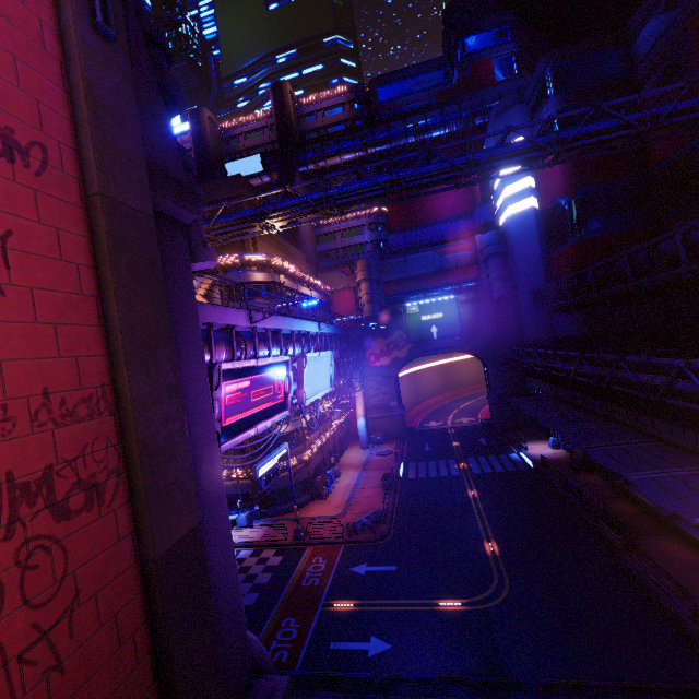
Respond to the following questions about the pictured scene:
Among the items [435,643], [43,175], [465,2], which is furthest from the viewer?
[465,2]

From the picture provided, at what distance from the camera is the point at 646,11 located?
32.1 metres

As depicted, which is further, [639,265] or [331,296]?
[331,296]

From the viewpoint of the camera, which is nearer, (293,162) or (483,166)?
(483,166)

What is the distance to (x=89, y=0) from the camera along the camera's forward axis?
6289 mm

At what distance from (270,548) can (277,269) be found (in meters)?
23.7

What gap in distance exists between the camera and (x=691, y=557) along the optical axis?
59.6 feet

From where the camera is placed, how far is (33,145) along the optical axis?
5227mm

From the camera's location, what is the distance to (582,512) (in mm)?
23828

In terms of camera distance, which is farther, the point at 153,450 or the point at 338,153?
the point at 338,153

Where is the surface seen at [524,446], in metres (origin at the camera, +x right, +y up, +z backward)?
(19.36, -10.67, -38.59)

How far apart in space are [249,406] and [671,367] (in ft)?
67.7

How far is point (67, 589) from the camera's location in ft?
15.6

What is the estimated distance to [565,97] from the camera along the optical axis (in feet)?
119

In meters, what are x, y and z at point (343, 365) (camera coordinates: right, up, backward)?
(-0.64, -1.69, -37.25)

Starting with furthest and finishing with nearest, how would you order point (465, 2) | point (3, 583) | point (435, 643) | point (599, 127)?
point (465, 2) > point (599, 127) > point (435, 643) > point (3, 583)

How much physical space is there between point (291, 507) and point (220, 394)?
22.8 m

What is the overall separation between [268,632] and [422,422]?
1719 inches

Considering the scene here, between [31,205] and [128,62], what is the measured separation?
419cm

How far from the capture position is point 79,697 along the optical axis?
4695 millimetres

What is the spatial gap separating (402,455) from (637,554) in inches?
989

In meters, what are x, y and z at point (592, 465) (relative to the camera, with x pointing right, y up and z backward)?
(20.79, -9.95, -29.91)

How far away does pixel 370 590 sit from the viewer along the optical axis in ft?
64.7
